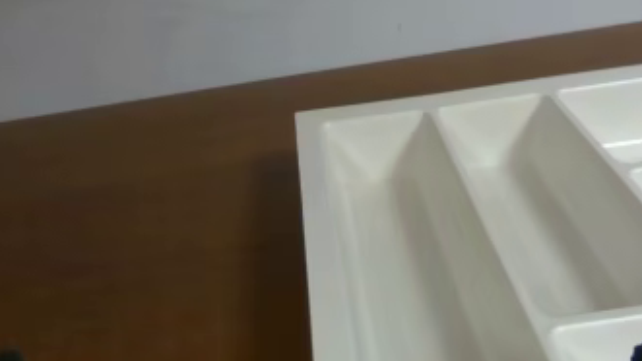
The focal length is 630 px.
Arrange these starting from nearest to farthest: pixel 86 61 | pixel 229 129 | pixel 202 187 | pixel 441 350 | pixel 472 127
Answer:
pixel 441 350, pixel 472 127, pixel 202 187, pixel 229 129, pixel 86 61

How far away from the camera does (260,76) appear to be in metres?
0.611

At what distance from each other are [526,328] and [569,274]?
3.85 inches

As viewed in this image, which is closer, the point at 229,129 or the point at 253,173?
the point at 253,173

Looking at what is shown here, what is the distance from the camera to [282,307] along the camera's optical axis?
0.349 meters

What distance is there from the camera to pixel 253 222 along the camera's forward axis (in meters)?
0.418

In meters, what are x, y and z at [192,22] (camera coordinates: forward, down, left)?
(0.579, -0.146, 0.118)

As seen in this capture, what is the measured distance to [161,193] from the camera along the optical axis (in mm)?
459

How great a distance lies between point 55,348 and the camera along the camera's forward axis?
1.131 ft

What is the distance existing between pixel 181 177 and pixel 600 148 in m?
0.290

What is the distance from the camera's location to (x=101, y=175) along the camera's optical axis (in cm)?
49.1

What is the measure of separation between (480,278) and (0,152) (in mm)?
430

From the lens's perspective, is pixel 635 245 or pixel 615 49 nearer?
pixel 635 245

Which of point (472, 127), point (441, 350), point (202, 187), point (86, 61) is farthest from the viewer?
point (86, 61)

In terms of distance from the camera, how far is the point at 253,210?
0.429 m

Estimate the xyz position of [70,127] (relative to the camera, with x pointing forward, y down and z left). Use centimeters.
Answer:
(57.3, -4.9, 22.7)

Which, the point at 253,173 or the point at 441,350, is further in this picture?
the point at 253,173

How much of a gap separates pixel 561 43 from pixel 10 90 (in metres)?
0.524

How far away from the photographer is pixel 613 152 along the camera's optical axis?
43.8 centimetres

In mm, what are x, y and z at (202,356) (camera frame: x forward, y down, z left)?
(328, 90, 61)

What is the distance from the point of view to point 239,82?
23.99 inches

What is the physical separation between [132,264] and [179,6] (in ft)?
0.901

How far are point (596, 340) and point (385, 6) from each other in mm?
409
